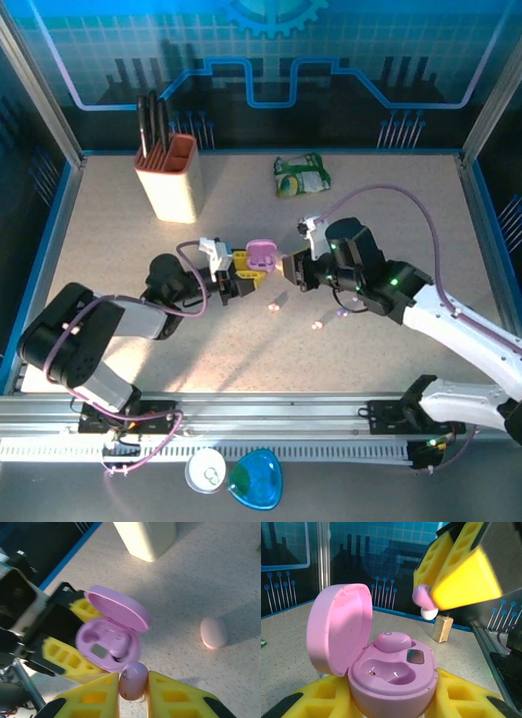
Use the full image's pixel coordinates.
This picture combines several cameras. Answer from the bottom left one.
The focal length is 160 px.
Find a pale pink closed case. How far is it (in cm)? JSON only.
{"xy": [213, 632], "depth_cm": 27.9}
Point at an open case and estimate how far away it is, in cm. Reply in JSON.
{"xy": [108, 645], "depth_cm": 13.0}
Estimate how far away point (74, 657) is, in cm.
13.9
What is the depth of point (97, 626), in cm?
14.2
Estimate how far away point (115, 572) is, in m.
0.488
